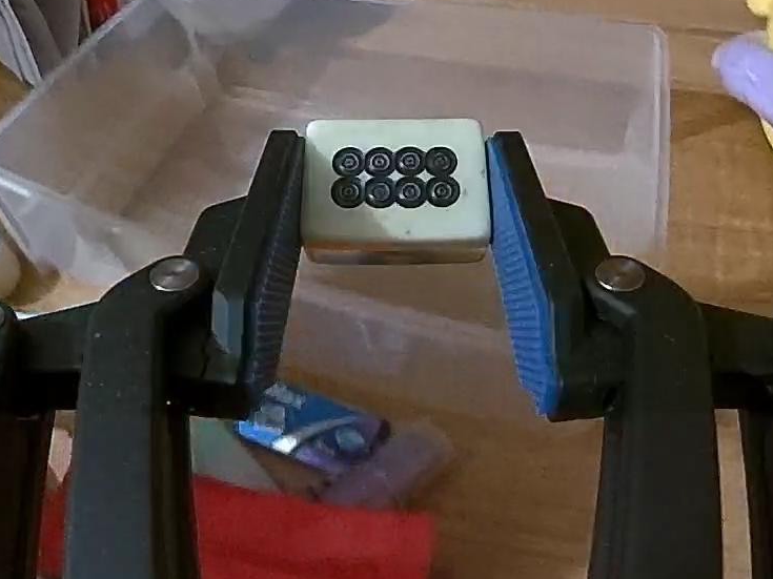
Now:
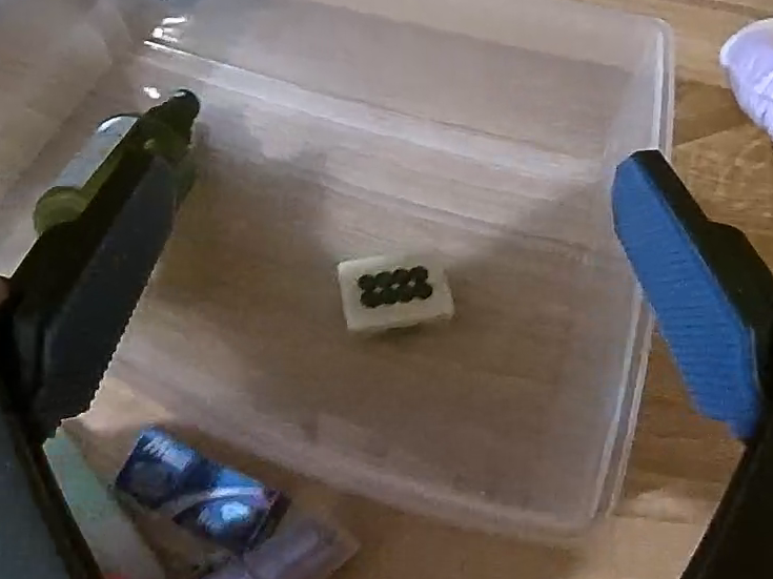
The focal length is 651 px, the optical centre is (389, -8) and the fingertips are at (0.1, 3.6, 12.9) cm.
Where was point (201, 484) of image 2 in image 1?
[316, 417]
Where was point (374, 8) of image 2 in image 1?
[426, 52]
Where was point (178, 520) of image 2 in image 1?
[295, 448]
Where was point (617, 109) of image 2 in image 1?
[630, 115]
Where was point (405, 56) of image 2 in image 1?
[457, 81]
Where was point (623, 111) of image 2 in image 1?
[635, 108]
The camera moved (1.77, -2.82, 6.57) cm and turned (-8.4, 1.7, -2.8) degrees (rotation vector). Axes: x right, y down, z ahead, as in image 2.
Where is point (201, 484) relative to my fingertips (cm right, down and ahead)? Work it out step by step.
Same point in image 1: (316, 417)
Lens distortion: too large to triangulate
Estimated depth ≈ 14.9 cm
Right of the camera ≈ -5.7 cm
Down from the camera ≈ 14.9 cm
Offset = (right, down, depth) - fingertips = (-5.7, 14.9, 14.9) - (0.1, 3.6, 12.9) = (-5.8, 11.3, 2.0) cm
Between the fingers? no
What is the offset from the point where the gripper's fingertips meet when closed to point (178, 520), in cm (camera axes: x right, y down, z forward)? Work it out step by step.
Same point in image 1: (295, 448)
Lens distortion: too large to triangulate
Estimated depth ≈ 13.9 cm
Right of the camera ≈ -6.3 cm
Down from the camera ≈ 15.9 cm
Offset = (right, down, depth) - fingertips = (-6.3, 15.9, 13.9) - (0.1, 3.6, 12.9) = (-6.4, 12.3, 1.0) cm
Between the fingers? no
